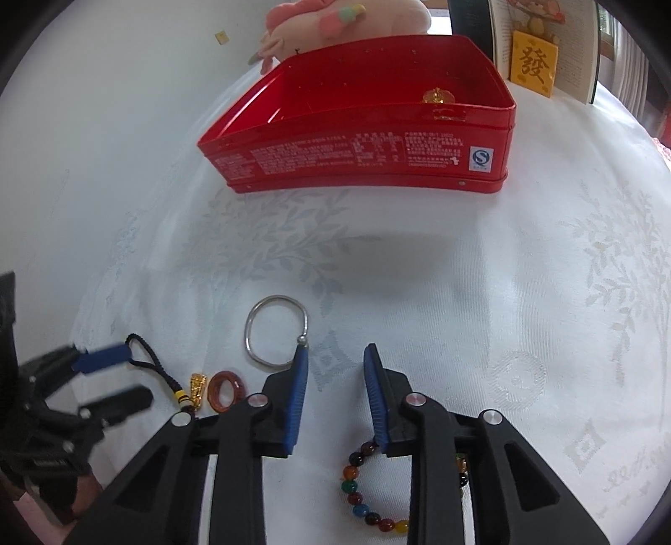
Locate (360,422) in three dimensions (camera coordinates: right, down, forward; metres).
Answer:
(0.013, 0.070, 0.119)

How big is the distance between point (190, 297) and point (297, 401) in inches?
6.25

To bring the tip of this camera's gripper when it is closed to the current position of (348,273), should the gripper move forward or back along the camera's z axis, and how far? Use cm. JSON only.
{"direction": "forward", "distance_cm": 2.9}

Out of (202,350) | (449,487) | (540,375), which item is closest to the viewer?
(449,487)

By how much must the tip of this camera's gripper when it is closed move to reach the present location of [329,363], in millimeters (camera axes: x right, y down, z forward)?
(-4, 6, 8)

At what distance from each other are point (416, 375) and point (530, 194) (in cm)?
15.0

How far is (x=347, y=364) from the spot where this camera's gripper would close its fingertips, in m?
0.009

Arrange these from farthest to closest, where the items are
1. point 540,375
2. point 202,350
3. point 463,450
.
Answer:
1. point 202,350
2. point 540,375
3. point 463,450

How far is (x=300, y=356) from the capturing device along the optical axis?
112 millimetres

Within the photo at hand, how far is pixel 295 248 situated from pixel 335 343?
75 mm

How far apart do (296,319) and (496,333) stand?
0.379ft

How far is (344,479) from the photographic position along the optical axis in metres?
0.11

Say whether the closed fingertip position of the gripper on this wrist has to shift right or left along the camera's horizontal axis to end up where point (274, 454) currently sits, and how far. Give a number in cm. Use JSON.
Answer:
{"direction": "left", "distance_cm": 1.9}

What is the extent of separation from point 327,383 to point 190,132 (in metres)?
0.59

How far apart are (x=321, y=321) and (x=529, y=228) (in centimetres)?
14.7

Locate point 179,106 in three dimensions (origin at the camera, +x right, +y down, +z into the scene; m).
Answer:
(-0.638, -0.736, 0.712)

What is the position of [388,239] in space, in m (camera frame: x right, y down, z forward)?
(0.033, -0.030, 0.159)

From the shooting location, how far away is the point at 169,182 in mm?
332

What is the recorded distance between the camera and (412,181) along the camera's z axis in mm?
166

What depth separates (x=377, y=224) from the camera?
166 mm

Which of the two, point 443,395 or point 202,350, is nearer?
point 443,395

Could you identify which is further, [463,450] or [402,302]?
[402,302]

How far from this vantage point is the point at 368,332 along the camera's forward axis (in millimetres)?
139

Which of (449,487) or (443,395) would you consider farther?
(443,395)

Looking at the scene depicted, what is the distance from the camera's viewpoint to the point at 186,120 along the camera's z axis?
676mm

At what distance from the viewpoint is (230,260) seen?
196 millimetres

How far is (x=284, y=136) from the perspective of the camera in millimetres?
155
